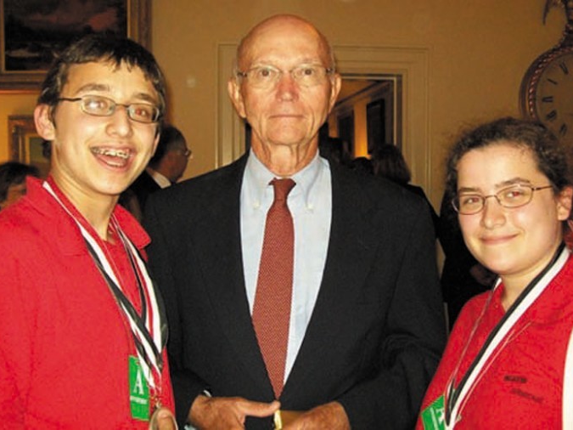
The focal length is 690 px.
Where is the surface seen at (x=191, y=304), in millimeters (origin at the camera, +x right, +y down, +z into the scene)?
(-254, 239, 1847)

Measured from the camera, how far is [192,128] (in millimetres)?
5485

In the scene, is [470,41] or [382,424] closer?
[382,424]

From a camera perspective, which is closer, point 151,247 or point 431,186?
point 151,247

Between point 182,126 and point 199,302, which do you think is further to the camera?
point 182,126

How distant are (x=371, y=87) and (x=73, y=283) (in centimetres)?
790

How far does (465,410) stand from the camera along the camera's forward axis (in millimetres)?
1530

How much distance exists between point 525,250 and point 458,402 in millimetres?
380

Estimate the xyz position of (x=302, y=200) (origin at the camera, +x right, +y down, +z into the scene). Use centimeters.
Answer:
(4, -4, 191)

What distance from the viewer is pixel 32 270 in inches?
51.3

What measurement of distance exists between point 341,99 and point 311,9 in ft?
16.6

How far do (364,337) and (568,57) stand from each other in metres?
4.75

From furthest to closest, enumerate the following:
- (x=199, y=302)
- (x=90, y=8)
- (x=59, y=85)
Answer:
(x=90, y=8)
(x=199, y=302)
(x=59, y=85)

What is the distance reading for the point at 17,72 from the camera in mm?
5301

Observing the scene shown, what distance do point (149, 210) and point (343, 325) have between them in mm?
647

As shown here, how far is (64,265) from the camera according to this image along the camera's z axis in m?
1.38

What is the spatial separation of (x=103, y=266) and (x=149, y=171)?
3.05m

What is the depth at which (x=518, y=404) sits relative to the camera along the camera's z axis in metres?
1.40

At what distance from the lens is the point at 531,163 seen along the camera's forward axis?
1.59m

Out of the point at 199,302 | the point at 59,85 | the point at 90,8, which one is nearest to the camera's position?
the point at 59,85

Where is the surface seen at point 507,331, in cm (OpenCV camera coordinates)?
(50, 26, 155)

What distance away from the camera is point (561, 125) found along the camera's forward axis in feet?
18.7

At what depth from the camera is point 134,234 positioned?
5.90 feet
